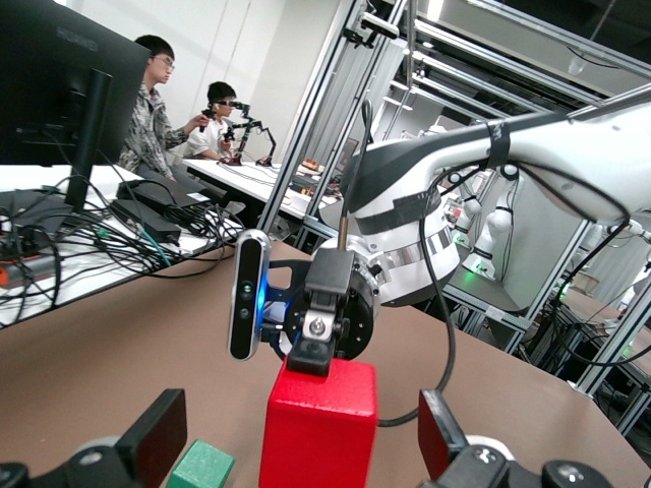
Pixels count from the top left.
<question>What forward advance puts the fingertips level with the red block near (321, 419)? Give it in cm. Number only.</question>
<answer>6.4</answer>
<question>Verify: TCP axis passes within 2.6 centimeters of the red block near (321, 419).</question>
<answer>no</answer>
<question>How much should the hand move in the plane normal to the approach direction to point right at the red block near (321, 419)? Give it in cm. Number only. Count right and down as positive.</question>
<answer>[0.6, 4.5]</answer>
